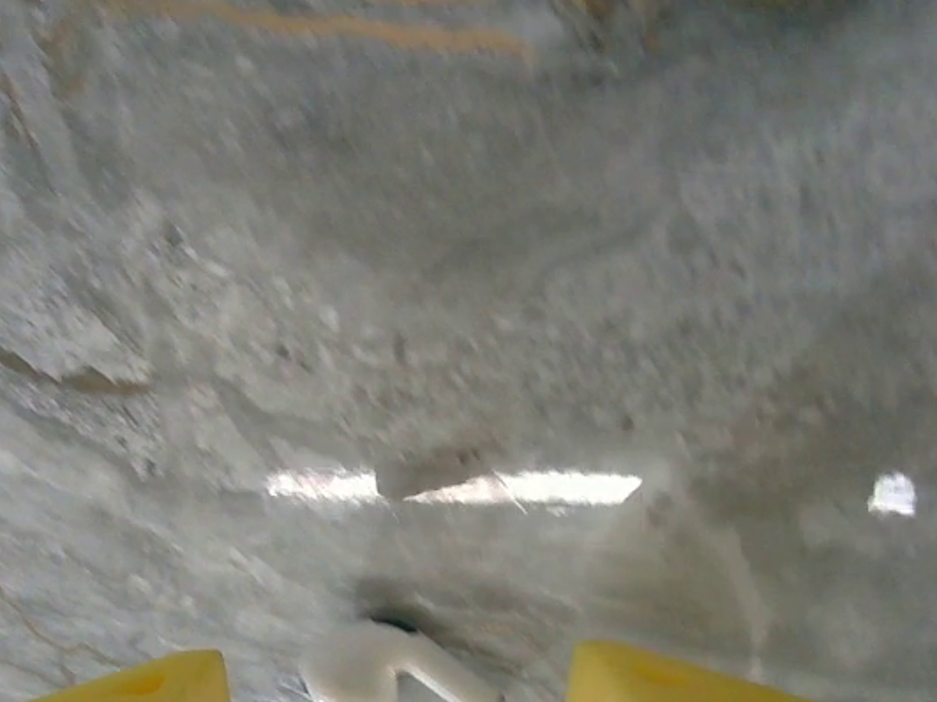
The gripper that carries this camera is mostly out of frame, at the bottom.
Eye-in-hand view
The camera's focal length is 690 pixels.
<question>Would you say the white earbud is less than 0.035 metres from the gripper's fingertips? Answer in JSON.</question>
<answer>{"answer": true}</answer>
